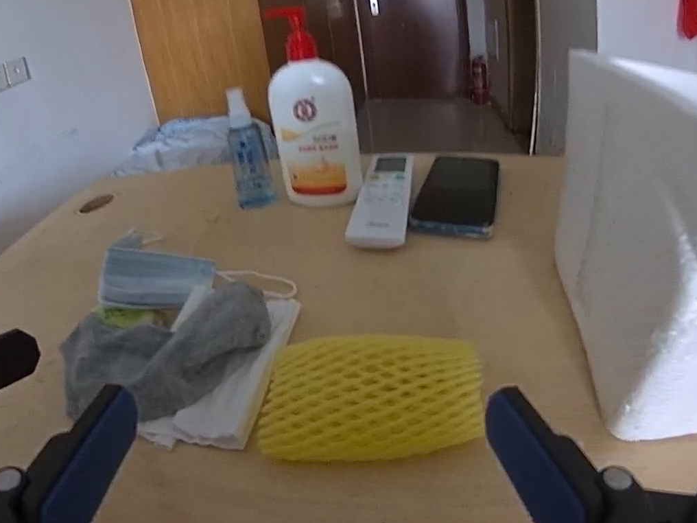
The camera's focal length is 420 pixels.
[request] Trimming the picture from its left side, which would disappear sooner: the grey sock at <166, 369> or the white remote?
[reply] The grey sock
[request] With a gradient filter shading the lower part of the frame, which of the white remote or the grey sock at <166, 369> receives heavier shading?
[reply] The grey sock
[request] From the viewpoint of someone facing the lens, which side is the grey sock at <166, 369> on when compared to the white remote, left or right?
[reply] Right
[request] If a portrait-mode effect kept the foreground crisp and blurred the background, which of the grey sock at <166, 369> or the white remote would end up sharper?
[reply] The grey sock
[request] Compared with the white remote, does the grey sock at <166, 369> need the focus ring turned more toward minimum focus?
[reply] Yes
